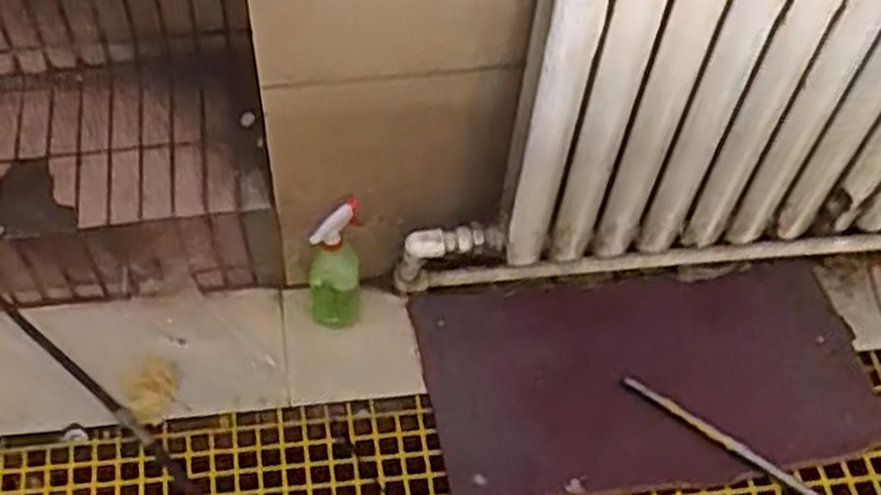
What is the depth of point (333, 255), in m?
1.489
